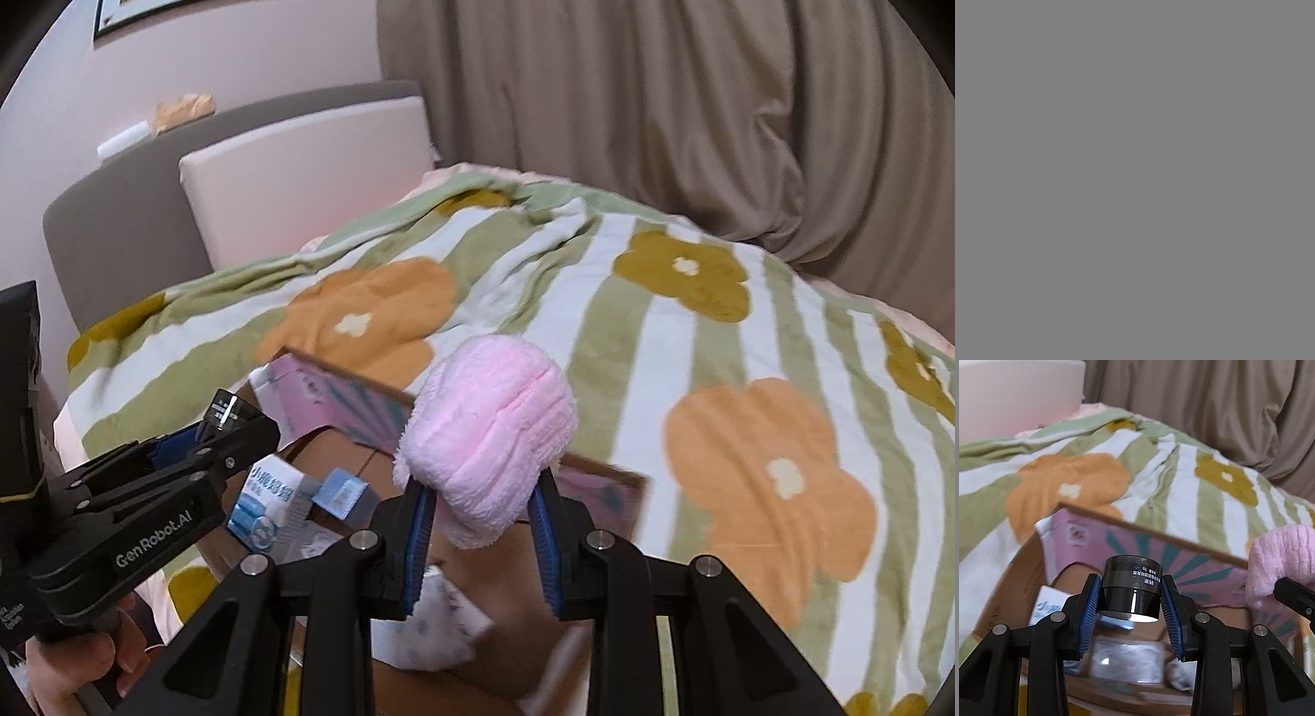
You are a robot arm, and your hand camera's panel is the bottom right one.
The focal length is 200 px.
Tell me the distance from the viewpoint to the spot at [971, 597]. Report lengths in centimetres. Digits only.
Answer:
16.7
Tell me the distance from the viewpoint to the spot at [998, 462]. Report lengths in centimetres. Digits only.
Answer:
28.8
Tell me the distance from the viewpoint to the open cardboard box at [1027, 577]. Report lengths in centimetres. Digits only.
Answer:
17.6
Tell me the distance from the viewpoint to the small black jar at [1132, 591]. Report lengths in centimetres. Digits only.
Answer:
9.7
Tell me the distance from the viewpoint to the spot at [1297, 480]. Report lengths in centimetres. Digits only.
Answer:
80.0
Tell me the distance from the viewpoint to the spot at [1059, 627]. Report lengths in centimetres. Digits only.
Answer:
7.0
